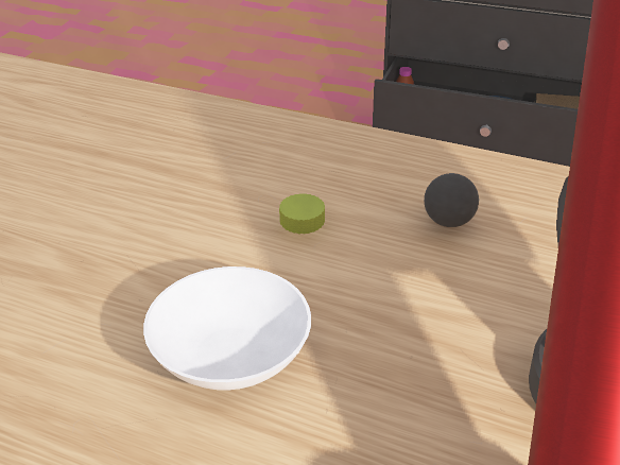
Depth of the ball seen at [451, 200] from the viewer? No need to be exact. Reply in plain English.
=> The range from the camera to the ball seen at [451, 200] is 87 centimetres.
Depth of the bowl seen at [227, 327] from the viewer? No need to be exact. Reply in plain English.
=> The range from the camera to the bowl seen at [227, 327] is 78 centimetres.
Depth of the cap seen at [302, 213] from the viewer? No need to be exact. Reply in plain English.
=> The range from the camera to the cap seen at [302, 213] is 90 centimetres.
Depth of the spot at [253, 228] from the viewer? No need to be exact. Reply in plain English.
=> The range from the camera to the spot at [253, 228] is 91 centimetres.
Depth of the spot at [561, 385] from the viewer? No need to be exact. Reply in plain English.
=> The range from the camera to the spot at [561, 385] is 52 centimetres.
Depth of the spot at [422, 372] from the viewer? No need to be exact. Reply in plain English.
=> The range from the camera to the spot at [422, 372] is 74 centimetres.
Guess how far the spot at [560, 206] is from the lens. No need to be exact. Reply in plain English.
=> The distance from the camera to the spot at [560, 206] is 65 centimetres.
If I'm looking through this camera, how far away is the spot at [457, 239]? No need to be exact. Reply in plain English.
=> From the viewpoint of this photo, the spot at [457, 239] is 89 centimetres away.
